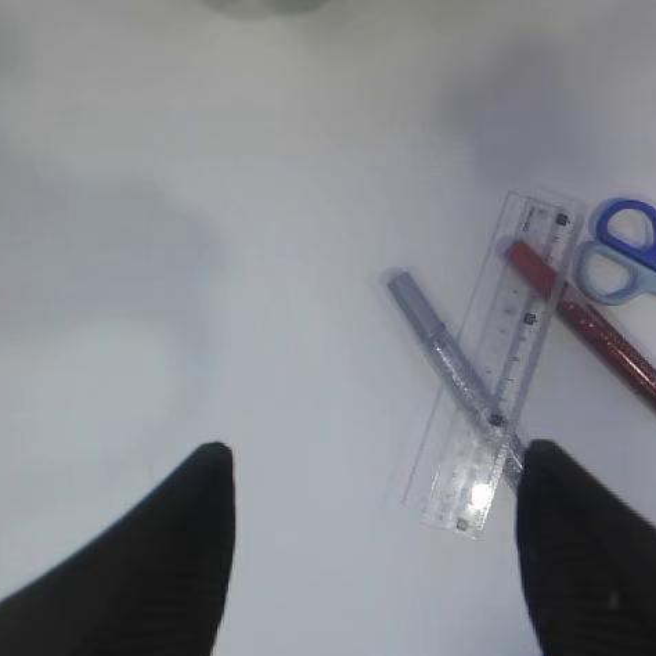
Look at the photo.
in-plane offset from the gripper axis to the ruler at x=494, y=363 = 5.9 centimeters to the right and 6.9 centimeters down
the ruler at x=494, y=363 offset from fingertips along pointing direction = 19.6 centimeters
